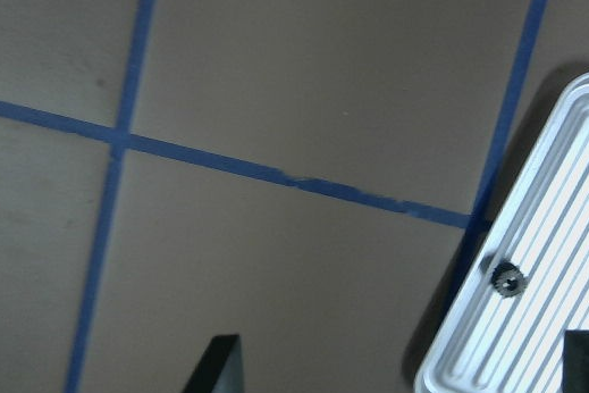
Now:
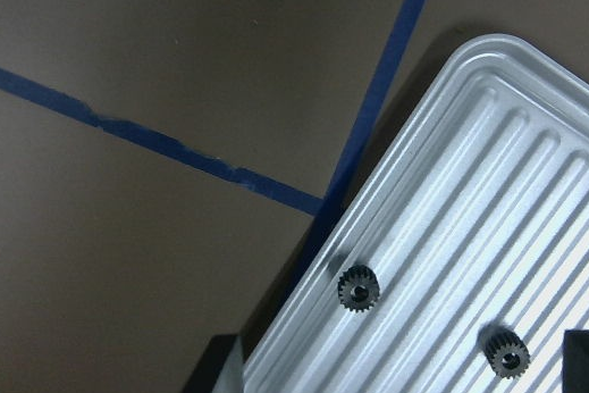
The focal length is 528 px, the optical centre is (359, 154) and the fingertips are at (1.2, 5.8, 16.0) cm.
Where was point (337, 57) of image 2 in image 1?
[468, 105]
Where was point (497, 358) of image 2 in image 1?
out of view
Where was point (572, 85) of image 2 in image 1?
out of view
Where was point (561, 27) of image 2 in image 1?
out of view
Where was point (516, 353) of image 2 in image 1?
out of view
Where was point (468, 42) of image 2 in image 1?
[573, 81]
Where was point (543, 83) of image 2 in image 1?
out of view
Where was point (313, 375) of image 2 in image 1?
[479, 350]
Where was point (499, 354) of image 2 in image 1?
out of view
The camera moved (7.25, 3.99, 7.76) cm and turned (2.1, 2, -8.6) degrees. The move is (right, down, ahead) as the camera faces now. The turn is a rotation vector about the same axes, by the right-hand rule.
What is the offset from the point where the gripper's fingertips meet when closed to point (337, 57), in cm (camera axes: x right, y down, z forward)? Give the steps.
In image 1: (468, 105)
Lens distortion: small
With the camera's turn undone = (468, 105) rotated by (-2.1, -2, 8.6) degrees = (453, 140)
Shift in x = 453 - 337 = 116 px
Pixels from centre = 453 - 359 = 94 px
Depth = (focal length * move right - pixels from centre * move ahead) / shift = (528 * 7.25 - 94 * 7.76) / 116 = (3828 - 729.44) / 116 = 3098.56 / 116 = 26.7 cm
Right of the camera = (x - centre x) * depth / focal length = (337 - 359) * 26.7 / 528 = -1.1 cm
Down from the camera = (y - centre y) * depth / focal length = (57 - 154) * 26.7 / 528 = -4.9 cm
From the fingertips = (right, down, depth) - fingertips = (-1.1, -4.9, 26.7) - (1.2, 5.8, 16.0) = (-2.3, -10.7, 10.7) cm
Would the fingertips close on that exact spot? no
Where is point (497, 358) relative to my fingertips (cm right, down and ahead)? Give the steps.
In image 1: out of view, so can't triangulate
Estimated depth ~ 27.6 cm
Right of the camera = (x - centre x) * depth / focal length = (497 - 359) * 27.6 / 528 = 7.2 cm
Down from the camera = (y - centre y) * depth / focal length = (358 - 154) * 27.6 / 528 = 10.7 cm
From the fingertips = (right, down, depth) - fingertips = (7.2, 10.7, 27.6) - (1.2, 5.8, 16.0) = (6.0, 4.9, 11.6) cm
Would the fingertips close on that exact spot? no
